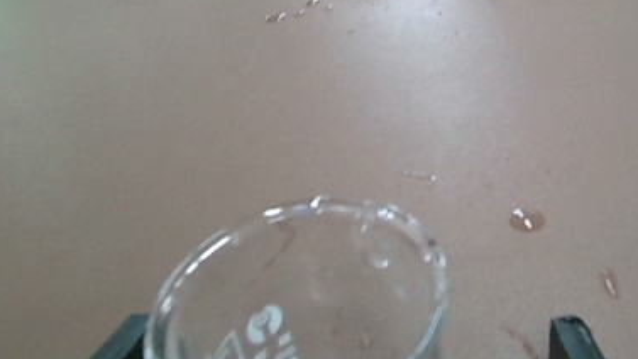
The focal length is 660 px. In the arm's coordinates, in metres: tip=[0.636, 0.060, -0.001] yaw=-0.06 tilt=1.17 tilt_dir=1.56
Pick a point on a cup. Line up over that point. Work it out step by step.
Cup: at (303, 344)
Going straight down, the gripper lands at: (362, 331)
Gap right in the image: about -0.015 m
Gap up in the image: about -0.005 m
Image right, in the arm's axes = (cos(yaw), sin(yaw)) = (cos(-0.06), sin(-0.06)) = (0.998, -0.060)
Image up, in the arm's axes = (-sin(yaw), cos(yaw)) = (0.060, 0.998)
Move = gap right * image right + gap up * image up = -0.015 * (0.998, -0.060) + (-0.005) * (0.060, 0.998) = (-0.015, -0.004) m
Goal = tip + move = (0.636, 0.060) + (-0.015, -0.004) = (0.621, 0.056) m
Distance to move = sqrt((-0.015)^2 + (-0.004)^2) = 0.016 m
Already lined up (within 0.02 m)? 0.016 < 0.02, so yes
